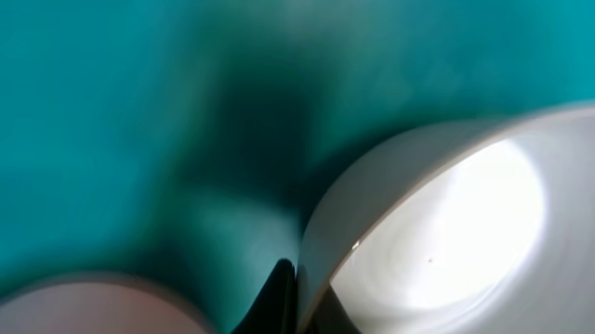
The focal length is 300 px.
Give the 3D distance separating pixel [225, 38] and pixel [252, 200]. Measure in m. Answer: Close to 0.056 m.
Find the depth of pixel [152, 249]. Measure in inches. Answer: That's 4.6 in.
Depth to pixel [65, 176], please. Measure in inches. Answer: Estimated at 4.1 in.
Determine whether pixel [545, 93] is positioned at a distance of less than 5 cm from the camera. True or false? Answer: False
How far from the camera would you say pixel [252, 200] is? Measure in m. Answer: It's roughly 0.112 m from the lens.
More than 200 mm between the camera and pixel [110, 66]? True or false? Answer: False
